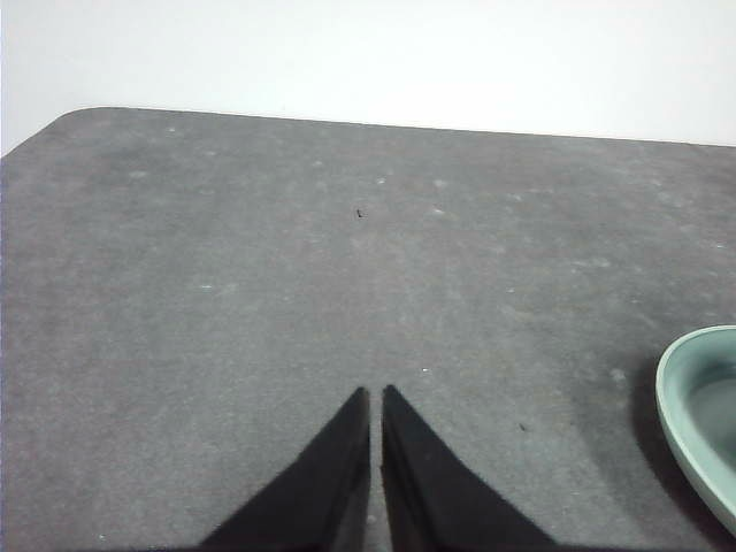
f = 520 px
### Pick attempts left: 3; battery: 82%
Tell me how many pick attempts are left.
There are 3 pick attempts left.

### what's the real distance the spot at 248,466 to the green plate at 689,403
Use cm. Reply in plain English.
Straight-line distance, the spot at 248,466 to the green plate at 689,403: 24.9 cm.

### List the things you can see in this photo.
There is a dark grey surface, part of a pale green dish, a plain white background and two dark gripper fingers.

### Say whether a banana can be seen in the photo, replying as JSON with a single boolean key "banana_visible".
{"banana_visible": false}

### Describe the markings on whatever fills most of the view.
It is mottled, with scattered pale scuffs and small specks.

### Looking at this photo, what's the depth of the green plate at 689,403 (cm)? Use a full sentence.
The distance from the camera to the green plate at 689,403 comes out to 30.5 cm.

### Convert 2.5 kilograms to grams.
2.5 kilograms is 2,500 grams.

